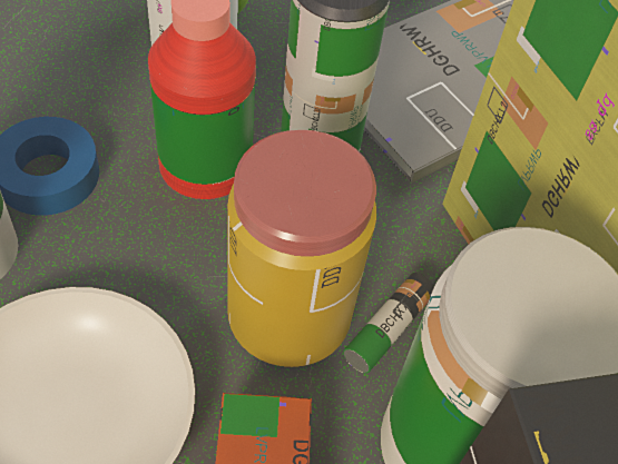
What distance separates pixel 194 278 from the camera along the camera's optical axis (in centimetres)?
49.1

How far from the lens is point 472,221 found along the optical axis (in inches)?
19.88

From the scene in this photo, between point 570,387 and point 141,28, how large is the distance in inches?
17.50

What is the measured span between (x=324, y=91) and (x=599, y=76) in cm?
16.6

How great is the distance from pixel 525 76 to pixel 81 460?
29.0 centimetres

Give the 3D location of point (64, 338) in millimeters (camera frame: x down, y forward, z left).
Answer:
(57, 454, 131)

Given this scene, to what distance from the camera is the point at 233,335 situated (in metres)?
0.472

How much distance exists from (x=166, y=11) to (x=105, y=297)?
0.594 ft

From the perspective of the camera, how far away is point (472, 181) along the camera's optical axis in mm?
490

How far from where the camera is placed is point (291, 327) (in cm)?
42.0

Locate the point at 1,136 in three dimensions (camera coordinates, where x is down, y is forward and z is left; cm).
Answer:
(-5.8, 51.5, 18.7)

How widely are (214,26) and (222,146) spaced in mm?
79

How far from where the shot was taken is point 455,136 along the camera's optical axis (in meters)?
0.553

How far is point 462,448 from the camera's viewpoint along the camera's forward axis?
34.8 cm

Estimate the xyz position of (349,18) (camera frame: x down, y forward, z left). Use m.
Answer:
(-0.111, 0.434, -0.021)

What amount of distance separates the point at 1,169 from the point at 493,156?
286 millimetres

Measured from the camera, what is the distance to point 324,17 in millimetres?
435

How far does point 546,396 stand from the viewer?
10.12 inches
